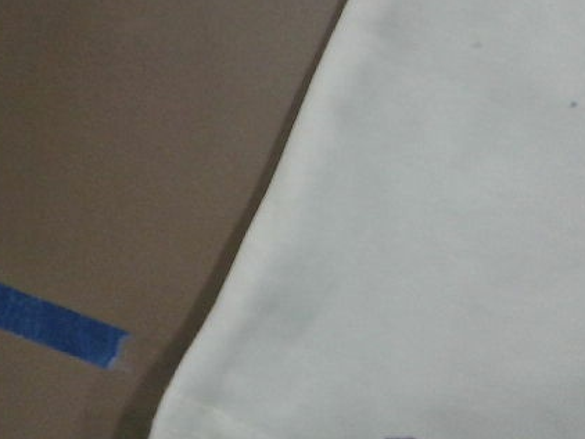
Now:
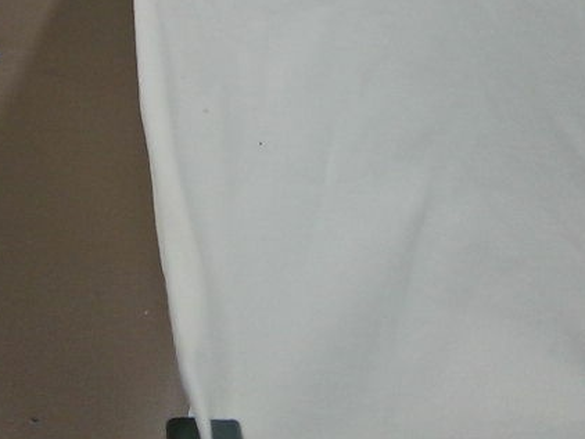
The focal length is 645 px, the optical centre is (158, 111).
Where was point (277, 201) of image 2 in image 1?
out of view
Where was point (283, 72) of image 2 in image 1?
out of view
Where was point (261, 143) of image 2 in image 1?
out of view
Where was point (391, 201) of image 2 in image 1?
out of view
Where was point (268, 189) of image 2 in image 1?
out of view
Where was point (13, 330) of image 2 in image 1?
out of view
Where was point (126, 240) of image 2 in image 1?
out of view
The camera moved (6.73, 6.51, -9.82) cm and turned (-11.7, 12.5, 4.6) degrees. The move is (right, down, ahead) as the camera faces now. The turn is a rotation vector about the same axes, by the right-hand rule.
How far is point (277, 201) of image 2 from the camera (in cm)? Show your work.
In image 1: out of view, so can't triangulate
Estimated depth ≈ 30.3 cm
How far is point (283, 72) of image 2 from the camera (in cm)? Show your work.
In image 1: out of view, so can't triangulate
Estimated depth ≈ 30.5 cm
